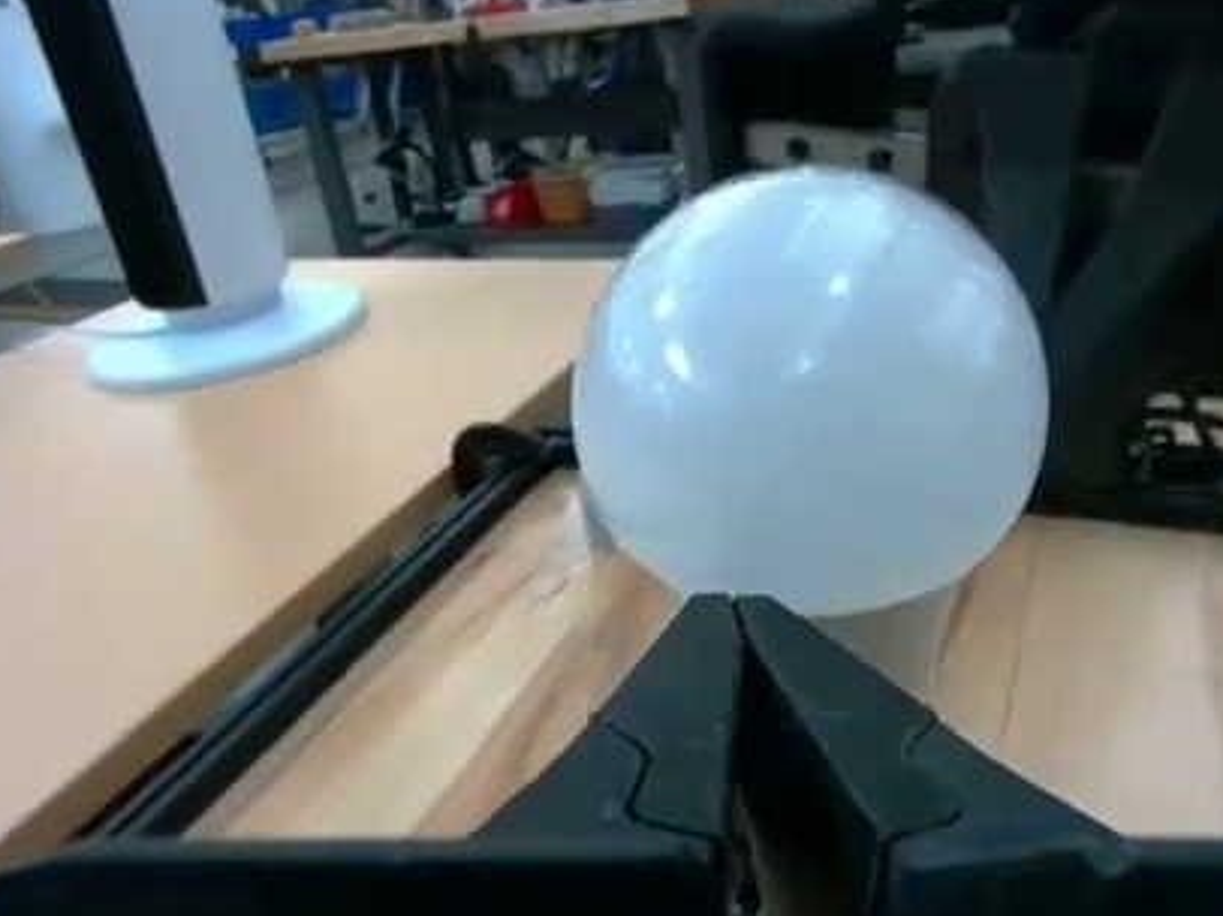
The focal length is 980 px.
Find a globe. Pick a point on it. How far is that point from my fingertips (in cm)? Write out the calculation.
Where the fingertips would meet: pixel (734, 637), depth ≈ 11.0 cm
Globe: pixel (811, 384), depth ≈ 10.6 cm
Ahead = object depth − fingertip depth = 10.6 − 11.0 = -0.4 cm
Right of the fingertips ≈ 0.8 cm
Down from the fingertips ≈ -2.8 cm
Distance = √(ahead² + right² + down²) = √((-0.4)² + 0.8² + (-2.8)²) = 2.9 cm
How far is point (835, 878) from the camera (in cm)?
6.9
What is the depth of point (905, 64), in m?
0.22
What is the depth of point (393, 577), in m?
0.59
